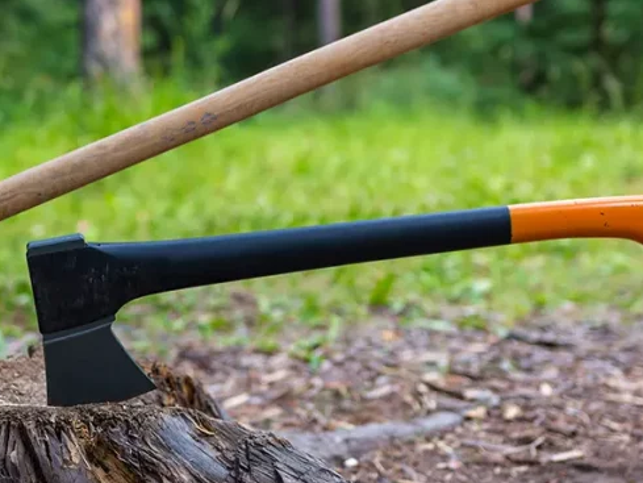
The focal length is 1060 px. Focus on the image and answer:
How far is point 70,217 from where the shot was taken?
20.6 ft

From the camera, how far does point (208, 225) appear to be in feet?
19.7

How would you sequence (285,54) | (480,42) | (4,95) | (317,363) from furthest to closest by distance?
(285,54) > (480,42) > (4,95) > (317,363)

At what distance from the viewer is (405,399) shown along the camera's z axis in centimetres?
380

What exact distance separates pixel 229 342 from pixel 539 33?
404 inches

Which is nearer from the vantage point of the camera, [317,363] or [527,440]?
[527,440]

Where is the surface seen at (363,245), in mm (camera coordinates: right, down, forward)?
(87, 8, 2216)

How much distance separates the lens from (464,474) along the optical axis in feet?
10.5

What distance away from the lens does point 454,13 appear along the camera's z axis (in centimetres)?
251

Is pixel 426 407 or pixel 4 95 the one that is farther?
pixel 4 95

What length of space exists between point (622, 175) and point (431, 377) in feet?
14.0

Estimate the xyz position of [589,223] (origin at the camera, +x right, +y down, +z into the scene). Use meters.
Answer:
(0.57, -0.04, 2.30)

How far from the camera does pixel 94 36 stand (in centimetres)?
919

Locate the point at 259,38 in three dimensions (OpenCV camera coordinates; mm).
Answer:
(-1475, -4822, 25155)

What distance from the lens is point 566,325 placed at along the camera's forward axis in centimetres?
472

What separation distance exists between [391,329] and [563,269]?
143 cm

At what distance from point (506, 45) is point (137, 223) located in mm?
9450

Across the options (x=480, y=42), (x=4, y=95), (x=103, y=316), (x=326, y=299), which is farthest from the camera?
(x=480, y=42)

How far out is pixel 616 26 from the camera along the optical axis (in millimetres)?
14334

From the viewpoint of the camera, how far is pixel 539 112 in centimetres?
1311

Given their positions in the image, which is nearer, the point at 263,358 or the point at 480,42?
the point at 263,358

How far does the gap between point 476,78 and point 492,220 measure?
513 inches

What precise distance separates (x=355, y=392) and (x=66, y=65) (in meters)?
16.8
